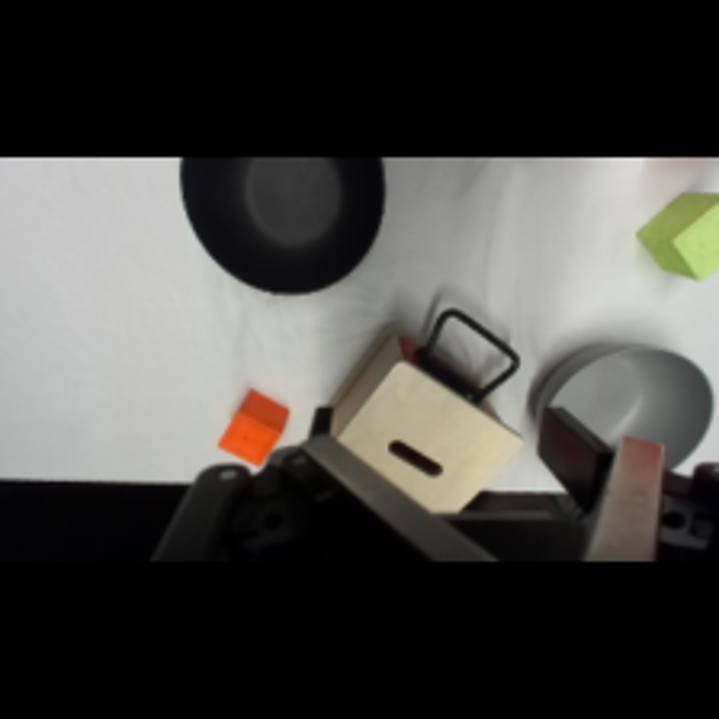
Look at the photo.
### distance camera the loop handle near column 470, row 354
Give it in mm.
about 458 millimetres

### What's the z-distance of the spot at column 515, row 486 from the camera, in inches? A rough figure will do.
about 21 inches

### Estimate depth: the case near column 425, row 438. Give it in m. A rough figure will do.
about 0.38 metres

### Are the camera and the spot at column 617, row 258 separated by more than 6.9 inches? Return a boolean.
true

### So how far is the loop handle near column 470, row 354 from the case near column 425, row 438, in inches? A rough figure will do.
about 5 inches

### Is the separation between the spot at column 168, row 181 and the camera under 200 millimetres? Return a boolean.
false

